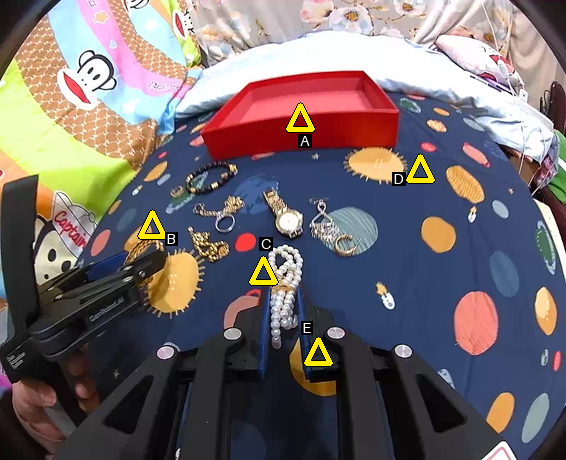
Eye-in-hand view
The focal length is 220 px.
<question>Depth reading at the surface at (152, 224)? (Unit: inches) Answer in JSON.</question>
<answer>{"value_in": 9.1}</answer>
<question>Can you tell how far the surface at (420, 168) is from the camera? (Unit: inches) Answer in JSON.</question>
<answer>{"value_in": 7.8}</answer>
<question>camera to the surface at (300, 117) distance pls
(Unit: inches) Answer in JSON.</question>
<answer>{"value_in": 8.3}</answer>
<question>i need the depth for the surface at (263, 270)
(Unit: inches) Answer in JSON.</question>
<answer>{"value_in": 6.6}</answer>
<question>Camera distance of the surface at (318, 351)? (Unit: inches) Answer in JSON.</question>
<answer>{"value_in": 2.7}</answer>
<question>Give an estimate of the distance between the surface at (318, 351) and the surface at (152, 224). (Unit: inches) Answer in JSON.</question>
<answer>{"value_in": 9.6}</answer>
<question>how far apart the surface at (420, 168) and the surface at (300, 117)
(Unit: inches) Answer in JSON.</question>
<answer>{"value_in": 5.6}</answer>
